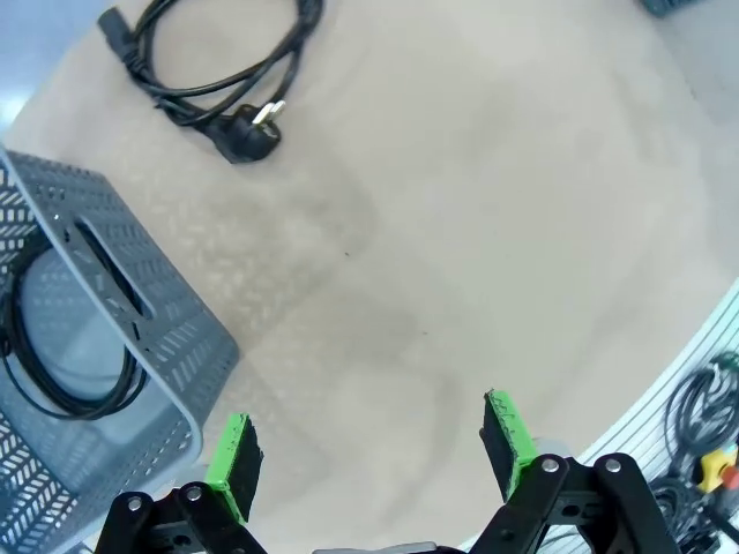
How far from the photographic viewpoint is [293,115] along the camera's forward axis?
0.275 meters

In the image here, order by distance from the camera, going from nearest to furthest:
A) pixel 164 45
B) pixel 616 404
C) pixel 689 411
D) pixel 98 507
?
pixel 98 507 → pixel 164 45 → pixel 616 404 → pixel 689 411

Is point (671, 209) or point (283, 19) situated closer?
point (283, 19)

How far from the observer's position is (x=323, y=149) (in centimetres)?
28.2

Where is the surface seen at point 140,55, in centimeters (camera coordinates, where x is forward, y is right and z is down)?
(24.5, -18.2, -18.5)

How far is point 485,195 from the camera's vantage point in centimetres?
29.8

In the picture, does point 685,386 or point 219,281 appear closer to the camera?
point 219,281

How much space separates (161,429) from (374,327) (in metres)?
0.197

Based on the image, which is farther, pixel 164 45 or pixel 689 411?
pixel 689 411

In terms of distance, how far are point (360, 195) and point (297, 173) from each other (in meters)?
0.048

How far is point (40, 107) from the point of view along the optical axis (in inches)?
9.90

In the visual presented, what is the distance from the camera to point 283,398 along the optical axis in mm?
318

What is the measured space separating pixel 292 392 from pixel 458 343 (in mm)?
136

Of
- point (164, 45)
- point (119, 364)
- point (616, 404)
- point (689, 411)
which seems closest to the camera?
point (164, 45)

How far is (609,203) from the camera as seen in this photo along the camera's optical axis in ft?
1.006

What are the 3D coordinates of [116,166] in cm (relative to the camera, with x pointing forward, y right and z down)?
(27.1, -20.4, -10.2)

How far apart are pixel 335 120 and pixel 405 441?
259mm

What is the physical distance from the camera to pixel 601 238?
312 millimetres

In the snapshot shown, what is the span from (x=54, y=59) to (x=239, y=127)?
0.220 metres

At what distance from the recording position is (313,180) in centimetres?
28.6

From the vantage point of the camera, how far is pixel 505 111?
0.286 meters

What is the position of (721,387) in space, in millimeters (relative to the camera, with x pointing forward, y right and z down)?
(527, 588, 153)

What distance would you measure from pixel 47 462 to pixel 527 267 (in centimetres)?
50.3
